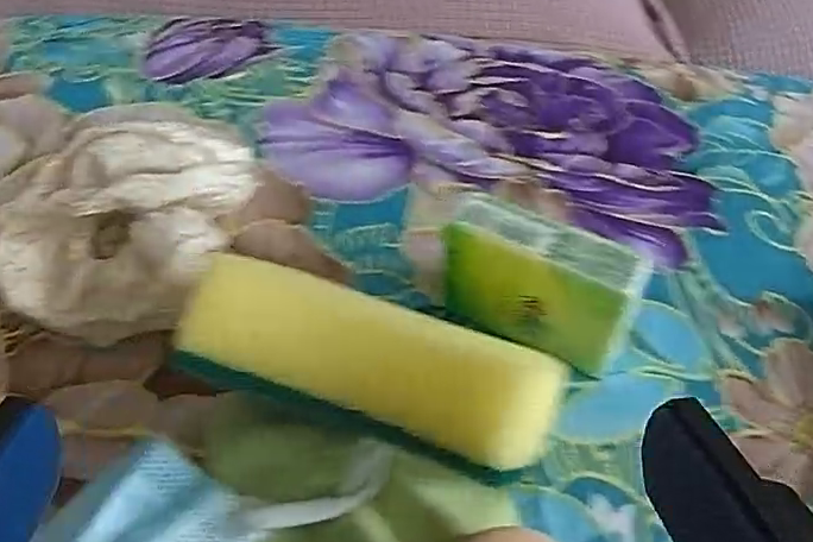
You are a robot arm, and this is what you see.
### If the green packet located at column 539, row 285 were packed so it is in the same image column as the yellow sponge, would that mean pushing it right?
no

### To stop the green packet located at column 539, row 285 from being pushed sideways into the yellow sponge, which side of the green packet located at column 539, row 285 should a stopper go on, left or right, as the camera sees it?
left

